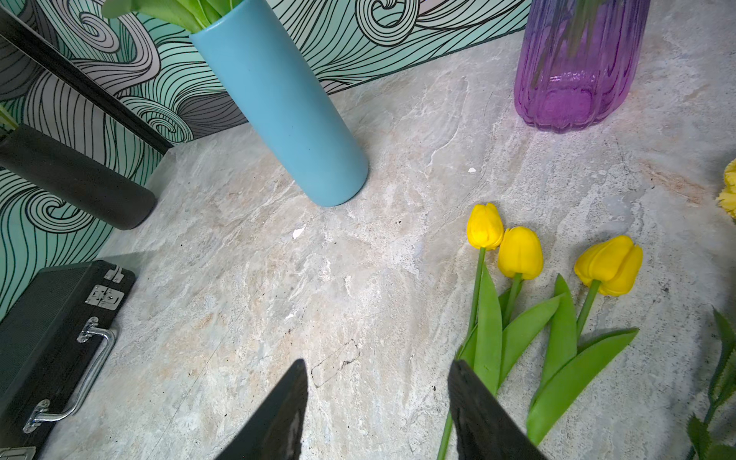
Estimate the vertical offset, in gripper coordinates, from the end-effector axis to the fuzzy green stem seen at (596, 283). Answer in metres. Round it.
The TCP, moving up or down in the tool frame to center on the fuzzy green stem seen at (596, 283), needs to go 0.04 m down.
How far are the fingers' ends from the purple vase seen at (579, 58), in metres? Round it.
From the fingertips, the distance to the purple vase seen at (579, 58) comes to 0.31 m.
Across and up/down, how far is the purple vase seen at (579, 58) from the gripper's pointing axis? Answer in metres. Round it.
The alignment correction needed for the purple vase seen at (579, 58) in the gripper's own frame is 0.19 m right and 0.11 m up.
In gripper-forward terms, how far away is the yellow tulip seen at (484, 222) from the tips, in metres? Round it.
For the fingertips to be even with the yellow tulip seen at (484, 222), the arm must advance 0.16 m.
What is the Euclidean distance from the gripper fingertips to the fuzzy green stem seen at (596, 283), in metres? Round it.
The distance separating the fuzzy green stem seen at (596, 283) from the fingertips is 0.20 m.
